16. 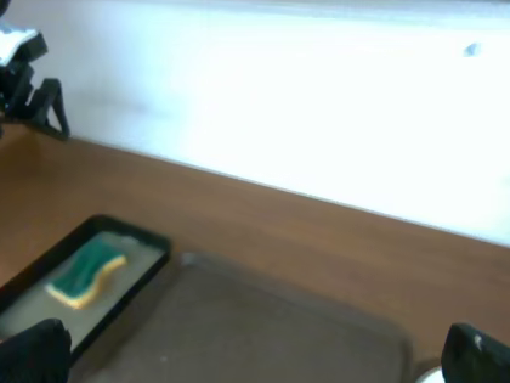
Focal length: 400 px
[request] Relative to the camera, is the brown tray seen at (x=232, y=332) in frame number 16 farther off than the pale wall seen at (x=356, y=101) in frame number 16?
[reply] no
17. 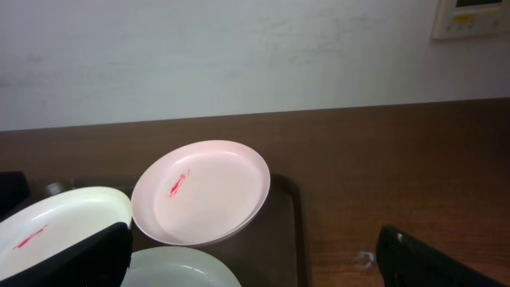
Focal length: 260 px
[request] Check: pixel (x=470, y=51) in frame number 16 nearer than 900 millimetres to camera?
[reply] yes
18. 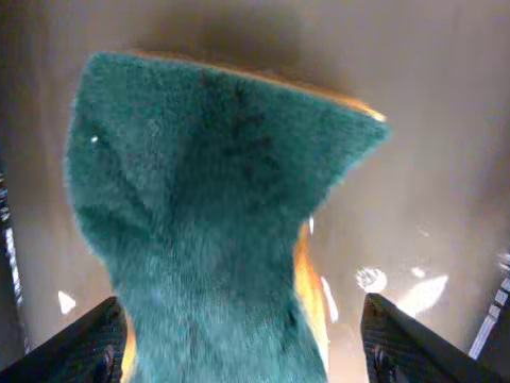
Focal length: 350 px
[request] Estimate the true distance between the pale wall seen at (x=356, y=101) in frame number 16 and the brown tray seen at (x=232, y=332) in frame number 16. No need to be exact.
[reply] 420 millimetres
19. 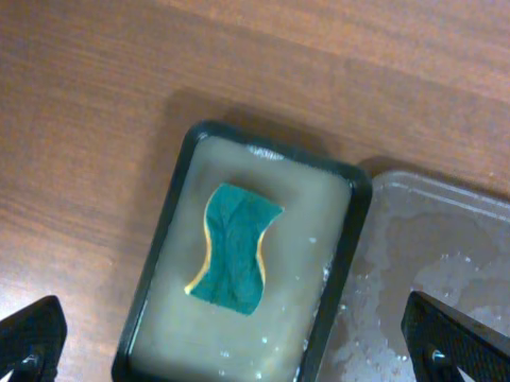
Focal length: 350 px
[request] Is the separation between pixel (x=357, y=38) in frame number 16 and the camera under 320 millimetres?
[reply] no
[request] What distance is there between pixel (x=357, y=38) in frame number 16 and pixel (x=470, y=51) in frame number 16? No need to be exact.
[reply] 159 millimetres
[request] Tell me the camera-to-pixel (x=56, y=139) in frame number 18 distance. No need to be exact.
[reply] 105 millimetres
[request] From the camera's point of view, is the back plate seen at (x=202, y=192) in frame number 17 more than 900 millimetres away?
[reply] no
